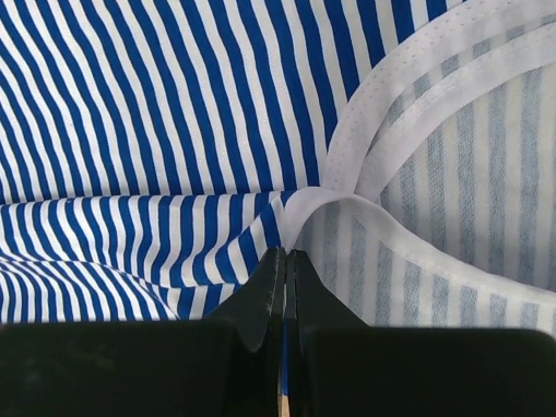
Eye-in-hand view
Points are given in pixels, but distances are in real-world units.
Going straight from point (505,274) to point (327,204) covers 6.7 cm.
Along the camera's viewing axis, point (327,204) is 15.4 cm out.
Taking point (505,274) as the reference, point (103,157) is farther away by 3.6 cm.
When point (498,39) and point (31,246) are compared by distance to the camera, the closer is point (498,39).
